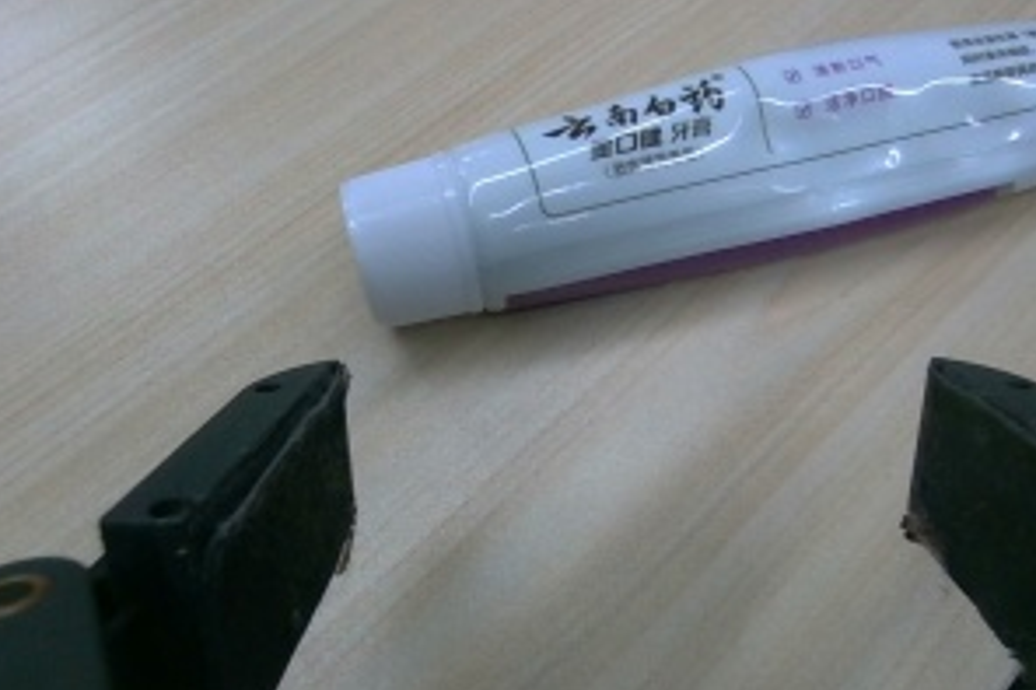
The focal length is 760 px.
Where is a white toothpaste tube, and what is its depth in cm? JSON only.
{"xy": [705, 176], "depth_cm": 13.3}
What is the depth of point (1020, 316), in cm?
14.7
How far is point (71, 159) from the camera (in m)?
0.161
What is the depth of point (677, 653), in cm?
11.8
